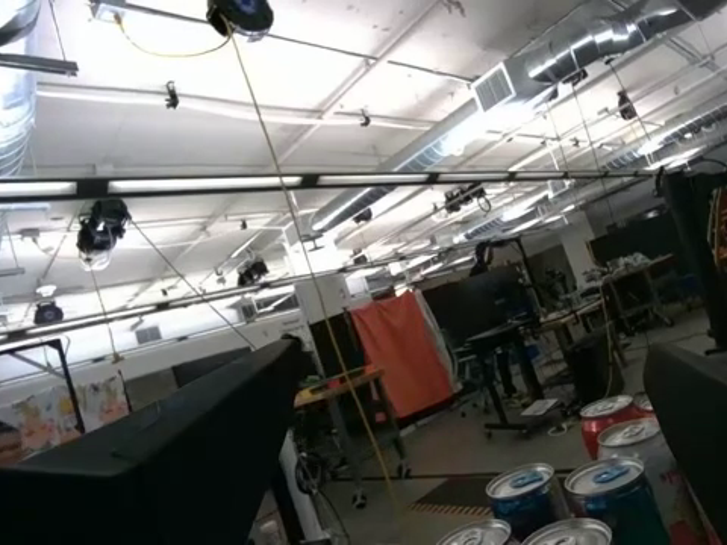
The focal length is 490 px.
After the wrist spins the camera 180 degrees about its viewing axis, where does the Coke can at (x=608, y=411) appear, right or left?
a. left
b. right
a. left
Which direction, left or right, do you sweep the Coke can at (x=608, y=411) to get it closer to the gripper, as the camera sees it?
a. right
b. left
b. left
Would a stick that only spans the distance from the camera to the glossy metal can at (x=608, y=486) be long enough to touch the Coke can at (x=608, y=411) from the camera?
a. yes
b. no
b. no
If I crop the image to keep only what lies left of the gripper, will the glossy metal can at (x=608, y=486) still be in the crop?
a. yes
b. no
b. no
